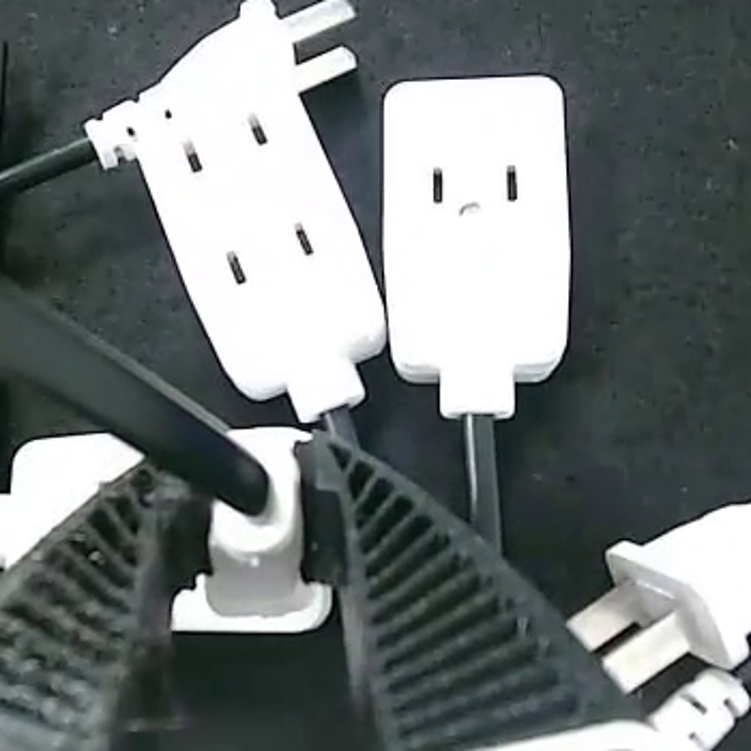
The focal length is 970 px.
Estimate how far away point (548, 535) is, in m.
0.156
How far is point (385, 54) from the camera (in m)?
0.189
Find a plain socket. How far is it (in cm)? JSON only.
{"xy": [475, 226], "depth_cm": 15.5}
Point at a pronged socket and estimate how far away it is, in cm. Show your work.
Location: (252, 234)
Opposite edges: (215, 31), (254, 400)
Size in the image = sqrt((254 - 215)**2 + (400 - 31)**2) = 371 px
True size ~ 6.6 cm
Distance = focal length * true size / size in the image = 970 * 6.6 / 371 = 17.3 cm
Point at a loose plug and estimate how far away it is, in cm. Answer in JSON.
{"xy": [711, 580], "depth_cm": 13.4}
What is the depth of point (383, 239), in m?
0.176
